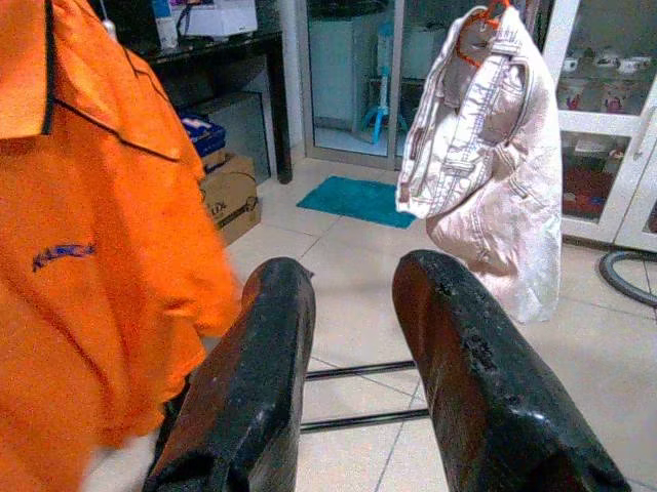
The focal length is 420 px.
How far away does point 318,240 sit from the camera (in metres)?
1.442

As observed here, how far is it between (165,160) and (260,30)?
125.7 cm

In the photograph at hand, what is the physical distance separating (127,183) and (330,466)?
0.657 m

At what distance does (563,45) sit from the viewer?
3.651 ft

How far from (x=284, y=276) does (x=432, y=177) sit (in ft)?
1.995

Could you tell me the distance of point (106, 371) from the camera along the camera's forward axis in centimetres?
44.8

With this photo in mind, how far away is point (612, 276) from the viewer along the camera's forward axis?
3.871 feet

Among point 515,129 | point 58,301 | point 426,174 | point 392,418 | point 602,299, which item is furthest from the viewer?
point 602,299

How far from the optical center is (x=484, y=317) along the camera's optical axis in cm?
7.0

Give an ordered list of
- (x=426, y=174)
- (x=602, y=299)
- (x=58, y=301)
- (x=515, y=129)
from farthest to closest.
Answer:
(x=602, y=299)
(x=426, y=174)
(x=515, y=129)
(x=58, y=301)

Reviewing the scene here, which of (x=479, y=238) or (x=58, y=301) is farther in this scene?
(x=479, y=238)

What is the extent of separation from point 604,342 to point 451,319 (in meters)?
1.162

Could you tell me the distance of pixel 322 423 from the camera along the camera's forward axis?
854 millimetres

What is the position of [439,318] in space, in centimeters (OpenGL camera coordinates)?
(2.0, -1.4, -7.6)

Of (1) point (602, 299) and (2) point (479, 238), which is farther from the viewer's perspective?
(1) point (602, 299)

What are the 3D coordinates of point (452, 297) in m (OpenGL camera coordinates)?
(0.022, -0.010, -0.075)

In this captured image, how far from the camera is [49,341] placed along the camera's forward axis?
38.0 centimetres

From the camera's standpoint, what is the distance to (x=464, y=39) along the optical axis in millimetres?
618

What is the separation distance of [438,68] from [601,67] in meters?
0.753

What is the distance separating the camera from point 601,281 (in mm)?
1203

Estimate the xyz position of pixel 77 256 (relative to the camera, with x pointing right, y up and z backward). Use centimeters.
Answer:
(-23.5, -1.4, -38.8)

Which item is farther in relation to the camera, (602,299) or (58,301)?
(602,299)

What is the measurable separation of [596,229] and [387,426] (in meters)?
0.942
